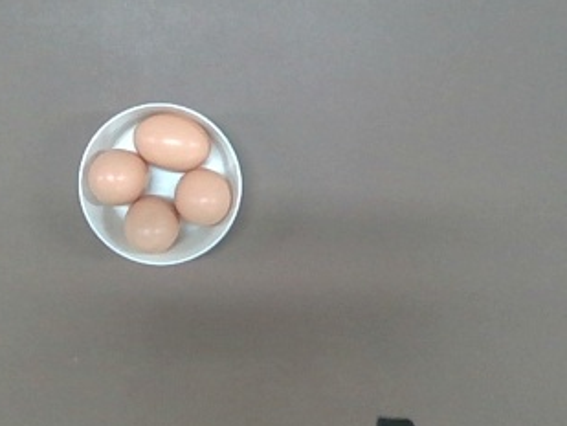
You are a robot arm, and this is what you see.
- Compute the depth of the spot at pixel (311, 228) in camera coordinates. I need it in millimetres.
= 572
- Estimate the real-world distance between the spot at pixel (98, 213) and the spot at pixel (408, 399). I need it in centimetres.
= 29.6
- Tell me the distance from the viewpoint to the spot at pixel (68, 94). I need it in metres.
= 0.539
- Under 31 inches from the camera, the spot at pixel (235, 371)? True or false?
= true
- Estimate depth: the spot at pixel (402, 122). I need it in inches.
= 22.1
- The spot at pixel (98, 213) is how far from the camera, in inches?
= 20.6
